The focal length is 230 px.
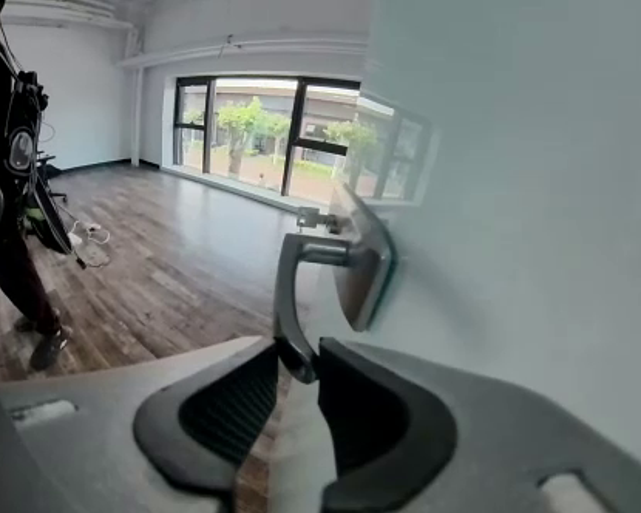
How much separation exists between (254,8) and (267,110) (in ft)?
4.786

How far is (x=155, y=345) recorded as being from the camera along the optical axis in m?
1.097

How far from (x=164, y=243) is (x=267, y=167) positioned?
6.667ft

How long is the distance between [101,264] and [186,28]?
145.84 inches

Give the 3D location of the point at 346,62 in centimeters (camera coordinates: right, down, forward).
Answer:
(35.8, -226.8, 218.3)

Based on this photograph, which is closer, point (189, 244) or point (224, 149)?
point (189, 244)

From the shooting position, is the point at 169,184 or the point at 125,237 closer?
the point at 125,237

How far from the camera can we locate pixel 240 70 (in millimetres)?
2530

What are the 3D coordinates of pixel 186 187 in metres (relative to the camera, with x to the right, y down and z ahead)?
(-2.110, -1.038, 3.184)

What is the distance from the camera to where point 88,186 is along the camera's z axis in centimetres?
250.3

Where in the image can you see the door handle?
(288, 289)

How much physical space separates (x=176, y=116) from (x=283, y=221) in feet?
10.360

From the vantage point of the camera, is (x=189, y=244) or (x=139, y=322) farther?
(x=189, y=244)

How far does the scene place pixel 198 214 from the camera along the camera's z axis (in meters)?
2.511

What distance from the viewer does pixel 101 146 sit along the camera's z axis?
9.917ft

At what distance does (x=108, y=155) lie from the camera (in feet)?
10.650

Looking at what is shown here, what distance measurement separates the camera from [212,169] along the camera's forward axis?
12.146ft

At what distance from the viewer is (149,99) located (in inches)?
122.13
